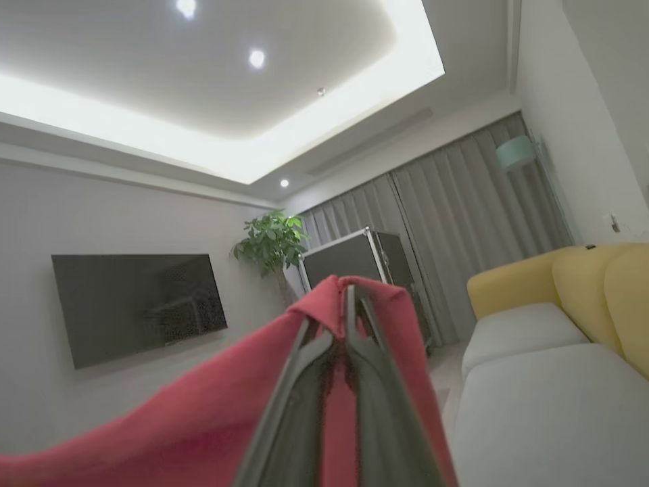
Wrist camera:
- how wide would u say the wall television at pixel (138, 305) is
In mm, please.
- Approximately 696 mm.
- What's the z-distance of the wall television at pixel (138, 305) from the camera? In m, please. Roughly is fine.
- Looks like 2.34 m.
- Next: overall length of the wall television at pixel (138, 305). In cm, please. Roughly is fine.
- It's about 118 cm long.
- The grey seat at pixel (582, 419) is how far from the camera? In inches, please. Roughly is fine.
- Roughly 30 in.
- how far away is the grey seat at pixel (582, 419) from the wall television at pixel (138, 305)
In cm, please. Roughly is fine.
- roughly 253 cm
